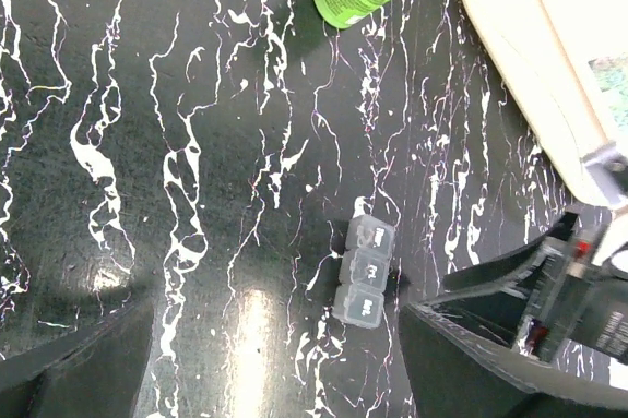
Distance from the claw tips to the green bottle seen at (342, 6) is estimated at 28.3 centimetres.
